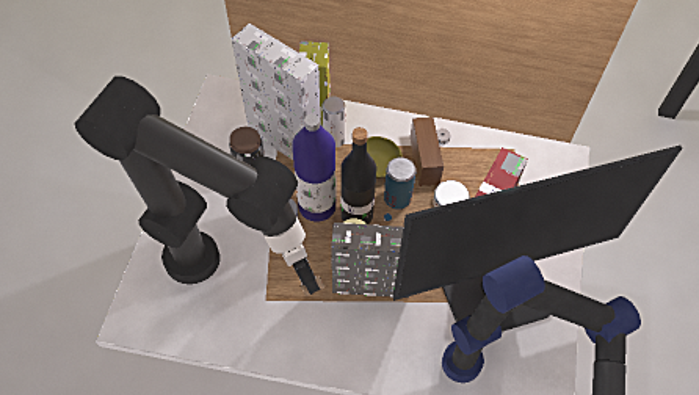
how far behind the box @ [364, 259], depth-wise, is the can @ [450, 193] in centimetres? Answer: 25 cm.
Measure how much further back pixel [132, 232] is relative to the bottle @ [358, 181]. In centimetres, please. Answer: 119 cm.
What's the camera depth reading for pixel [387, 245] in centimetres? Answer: 134 cm.
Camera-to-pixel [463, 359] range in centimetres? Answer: 133 cm.
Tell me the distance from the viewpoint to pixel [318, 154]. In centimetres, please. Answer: 141 cm.
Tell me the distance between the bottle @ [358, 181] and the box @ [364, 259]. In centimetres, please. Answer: 17 cm.
